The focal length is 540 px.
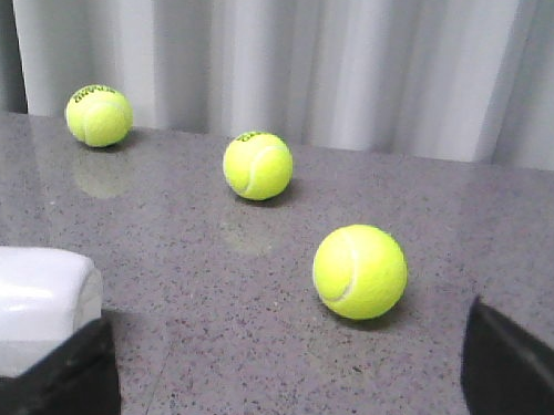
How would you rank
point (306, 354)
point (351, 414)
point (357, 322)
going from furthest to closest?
point (357, 322)
point (306, 354)
point (351, 414)

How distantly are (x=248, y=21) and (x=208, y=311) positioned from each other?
1.180 feet

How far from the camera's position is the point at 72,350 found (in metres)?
0.098

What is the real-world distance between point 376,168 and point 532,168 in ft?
0.701

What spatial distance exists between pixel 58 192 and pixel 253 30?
0.276 metres

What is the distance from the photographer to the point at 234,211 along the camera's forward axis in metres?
0.523

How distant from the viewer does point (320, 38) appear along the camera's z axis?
25.04 inches

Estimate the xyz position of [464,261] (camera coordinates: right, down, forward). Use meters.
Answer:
(0.165, 0.048, 0.480)

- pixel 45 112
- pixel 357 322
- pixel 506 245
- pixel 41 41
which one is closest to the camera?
pixel 357 322

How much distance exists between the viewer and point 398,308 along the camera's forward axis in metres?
0.417

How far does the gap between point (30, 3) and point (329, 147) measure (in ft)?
1.259

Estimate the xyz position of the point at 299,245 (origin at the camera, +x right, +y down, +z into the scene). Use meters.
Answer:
(0.020, 0.033, 0.481)

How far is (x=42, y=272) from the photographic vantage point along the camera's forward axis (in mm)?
305

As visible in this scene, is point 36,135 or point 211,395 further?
point 36,135

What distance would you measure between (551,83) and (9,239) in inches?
23.56

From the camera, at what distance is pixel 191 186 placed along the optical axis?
0.560 metres

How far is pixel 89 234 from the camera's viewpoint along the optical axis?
0.470 metres

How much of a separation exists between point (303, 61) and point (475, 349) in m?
0.576

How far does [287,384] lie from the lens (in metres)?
0.342

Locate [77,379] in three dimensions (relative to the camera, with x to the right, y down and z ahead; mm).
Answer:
(-35, 30, 96)

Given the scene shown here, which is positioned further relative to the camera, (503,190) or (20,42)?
(20,42)

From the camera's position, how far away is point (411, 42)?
24.96 inches

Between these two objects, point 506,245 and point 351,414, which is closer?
point 351,414
